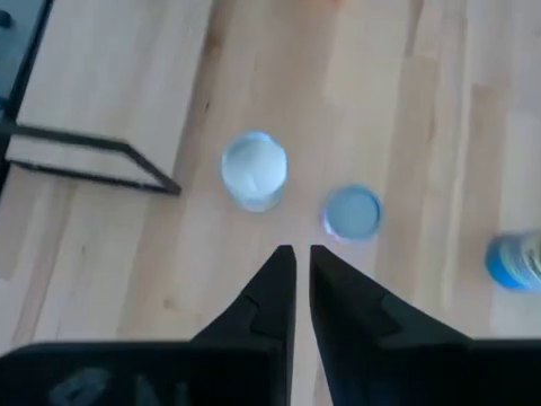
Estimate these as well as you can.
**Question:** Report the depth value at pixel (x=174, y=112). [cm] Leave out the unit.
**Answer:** 42.3

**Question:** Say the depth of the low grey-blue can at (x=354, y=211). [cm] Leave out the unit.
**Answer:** 42.5

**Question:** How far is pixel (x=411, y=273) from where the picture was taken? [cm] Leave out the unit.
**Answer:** 43.8

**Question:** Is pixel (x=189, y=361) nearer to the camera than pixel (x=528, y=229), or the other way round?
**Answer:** pixel (x=189, y=361)

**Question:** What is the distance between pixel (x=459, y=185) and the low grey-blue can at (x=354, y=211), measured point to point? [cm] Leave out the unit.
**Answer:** 14.4

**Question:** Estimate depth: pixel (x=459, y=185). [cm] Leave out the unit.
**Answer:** 45.7

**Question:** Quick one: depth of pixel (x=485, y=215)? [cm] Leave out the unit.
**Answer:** 45.1

